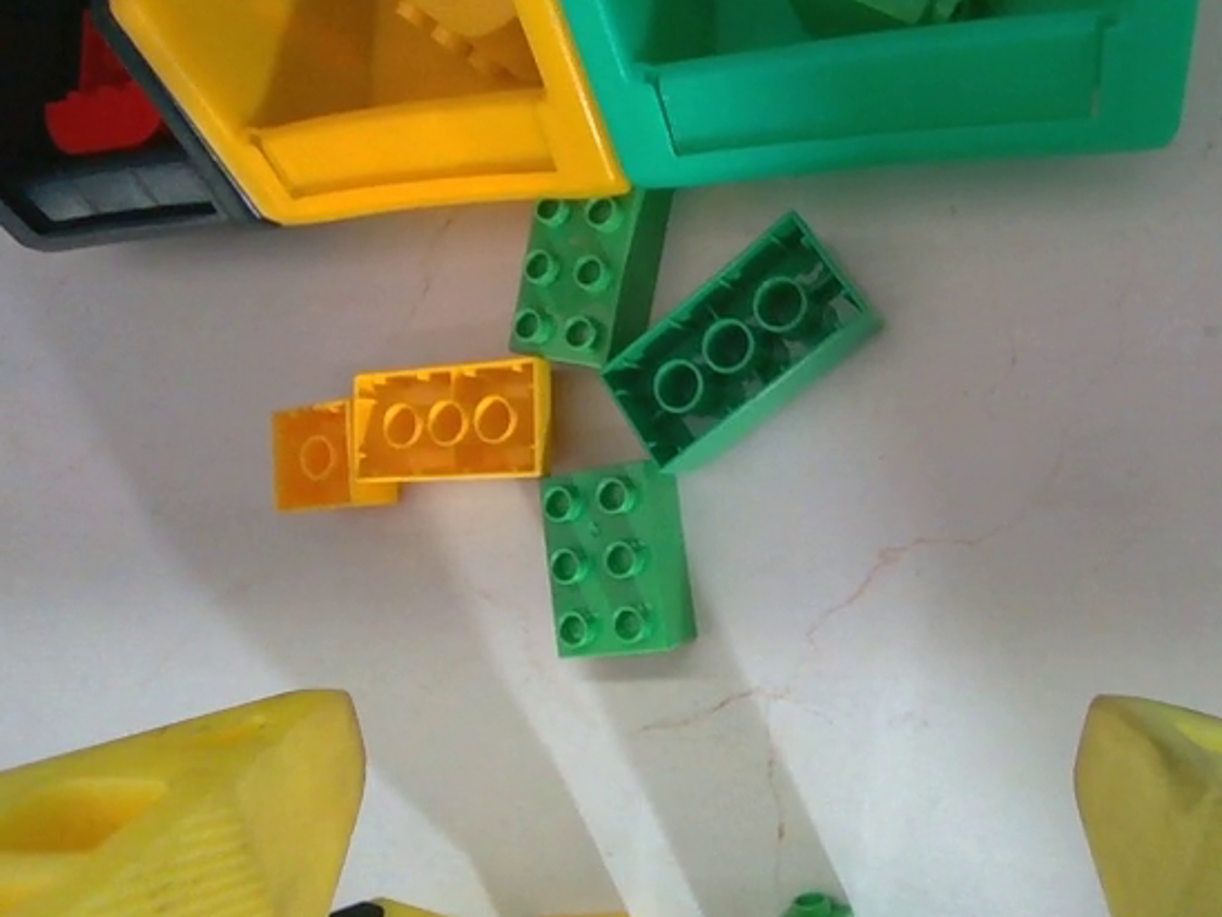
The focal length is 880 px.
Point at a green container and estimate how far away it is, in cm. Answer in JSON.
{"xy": [716, 88], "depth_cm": 19.1}
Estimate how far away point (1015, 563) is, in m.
0.20
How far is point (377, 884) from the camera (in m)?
0.27
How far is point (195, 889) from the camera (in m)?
0.07
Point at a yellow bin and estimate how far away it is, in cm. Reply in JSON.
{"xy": [364, 45], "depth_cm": 27.9}
